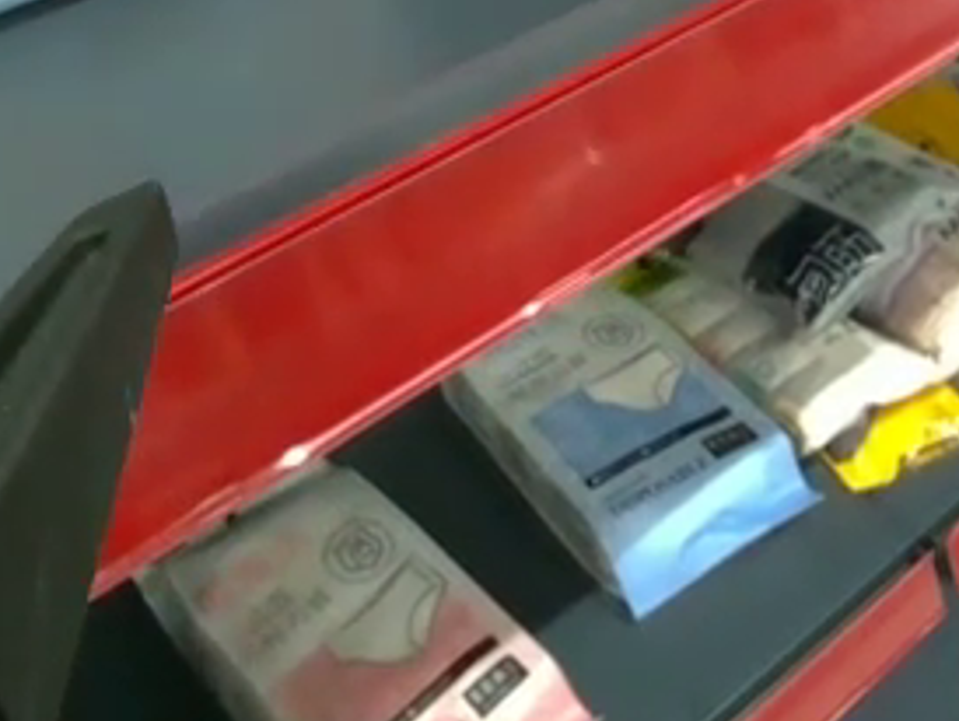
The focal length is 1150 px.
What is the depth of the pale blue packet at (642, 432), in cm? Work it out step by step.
Actual span ≈ 12.4 cm
Opposite edges: (544, 513), (718, 371)
Apparent span = √((718 - 544)² + (513 - 371)²) = 225 px
Distance = focal length × actual span / apparent span = 1150 × 12.4 / 225 = 63.4 cm
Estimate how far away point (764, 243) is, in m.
0.668
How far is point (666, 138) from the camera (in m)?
0.236
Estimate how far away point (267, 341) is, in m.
0.197
